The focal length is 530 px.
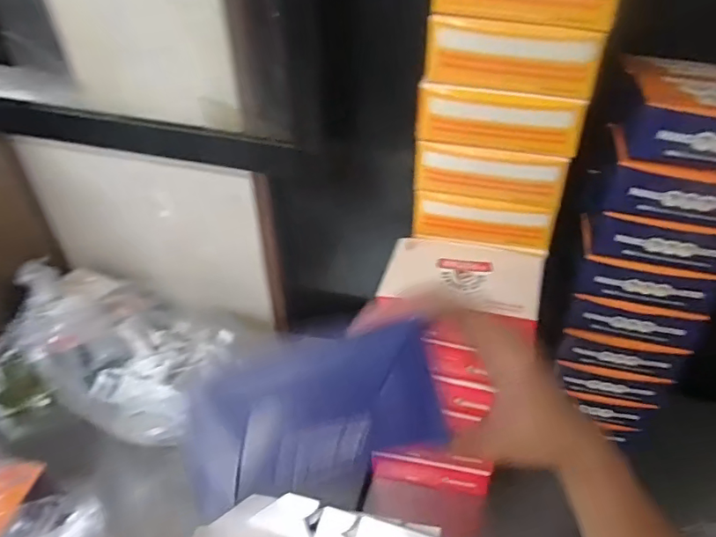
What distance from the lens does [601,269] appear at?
64.4 centimetres

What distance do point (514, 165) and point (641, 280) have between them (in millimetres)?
225

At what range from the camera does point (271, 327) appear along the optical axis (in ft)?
3.484

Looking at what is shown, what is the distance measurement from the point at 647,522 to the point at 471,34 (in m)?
0.471

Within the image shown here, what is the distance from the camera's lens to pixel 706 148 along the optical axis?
53.5 cm

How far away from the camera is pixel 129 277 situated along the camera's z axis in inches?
44.38

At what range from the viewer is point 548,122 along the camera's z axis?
1.842ft

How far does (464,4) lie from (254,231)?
1.827ft

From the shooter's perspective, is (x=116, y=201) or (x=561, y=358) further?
(x=116, y=201)

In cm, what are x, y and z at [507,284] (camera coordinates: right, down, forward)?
(17.1, 2.0, 58.1)

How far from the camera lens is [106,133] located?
94.5cm

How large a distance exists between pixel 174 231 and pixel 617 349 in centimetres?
79.9

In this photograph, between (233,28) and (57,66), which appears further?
(57,66)

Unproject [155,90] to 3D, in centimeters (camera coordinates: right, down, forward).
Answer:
(-29.8, -26.1, 86.6)

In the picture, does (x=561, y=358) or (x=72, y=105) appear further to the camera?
(x=72, y=105)

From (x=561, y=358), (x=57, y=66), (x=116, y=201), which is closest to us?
(x=561, y=358)

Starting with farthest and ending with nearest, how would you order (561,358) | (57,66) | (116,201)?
1. (116,201)
2. (57,66)
3. (561,358)

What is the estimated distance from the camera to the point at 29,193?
1039 millimetres

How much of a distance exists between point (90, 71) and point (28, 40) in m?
0.096

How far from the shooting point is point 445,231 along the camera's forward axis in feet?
2.174

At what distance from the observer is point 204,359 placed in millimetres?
903

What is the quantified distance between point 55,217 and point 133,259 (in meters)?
0.149

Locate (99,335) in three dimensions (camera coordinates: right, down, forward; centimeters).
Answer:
(-44.6, 12.4, 96.9)
